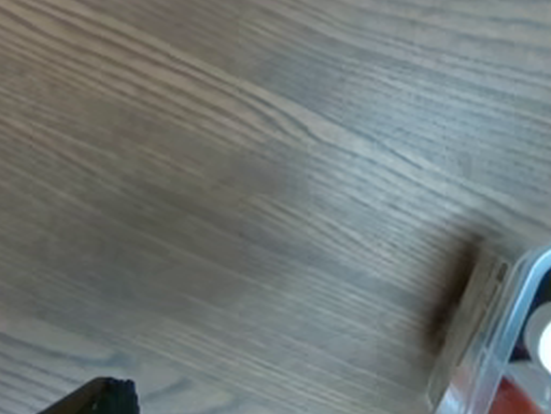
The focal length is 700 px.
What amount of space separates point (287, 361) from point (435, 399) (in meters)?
0.09

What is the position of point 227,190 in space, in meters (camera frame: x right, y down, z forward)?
(-0.025, -0.009, 0.389)

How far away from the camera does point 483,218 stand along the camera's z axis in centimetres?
39.2

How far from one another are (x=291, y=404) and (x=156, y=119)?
17.4cm

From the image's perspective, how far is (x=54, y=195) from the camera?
1.273 ft

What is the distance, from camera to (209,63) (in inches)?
15.02

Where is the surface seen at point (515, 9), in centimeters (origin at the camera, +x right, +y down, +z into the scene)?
(13.7, -11.3, 38.0)

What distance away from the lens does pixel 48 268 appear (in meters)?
0.39

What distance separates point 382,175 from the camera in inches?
15.31

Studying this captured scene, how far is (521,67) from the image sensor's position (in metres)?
0.38

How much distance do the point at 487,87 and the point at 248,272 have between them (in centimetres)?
17.0

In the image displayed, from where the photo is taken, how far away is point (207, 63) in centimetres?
38.2

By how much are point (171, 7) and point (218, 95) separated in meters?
0.05

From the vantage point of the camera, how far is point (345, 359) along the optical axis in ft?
1.31

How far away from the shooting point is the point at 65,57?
38.0cm

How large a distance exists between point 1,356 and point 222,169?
152 mm

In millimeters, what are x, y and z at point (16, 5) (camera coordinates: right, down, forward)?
(-132, -104, 378)

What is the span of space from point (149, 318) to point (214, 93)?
0.413 ft
